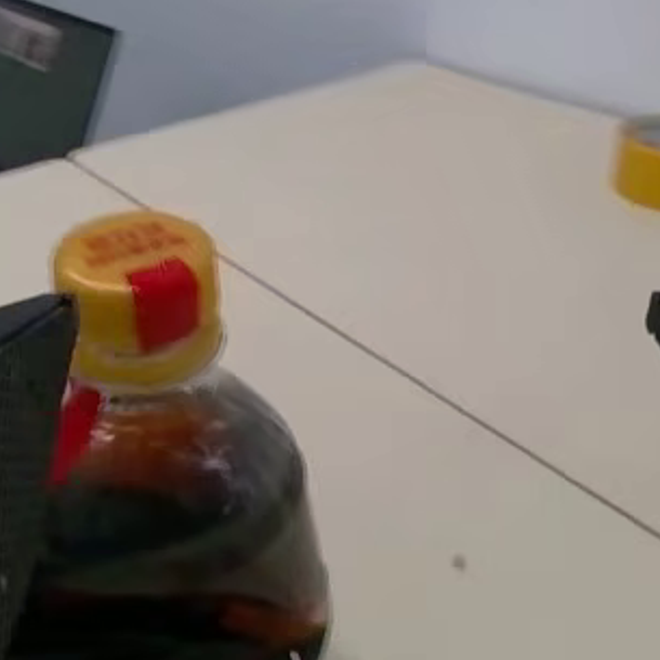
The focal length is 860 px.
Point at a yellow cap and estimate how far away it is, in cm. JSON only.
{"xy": [141, 280], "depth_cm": 13.1}
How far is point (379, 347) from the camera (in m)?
0.41
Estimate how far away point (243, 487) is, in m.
0.15
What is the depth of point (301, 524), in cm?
16.5
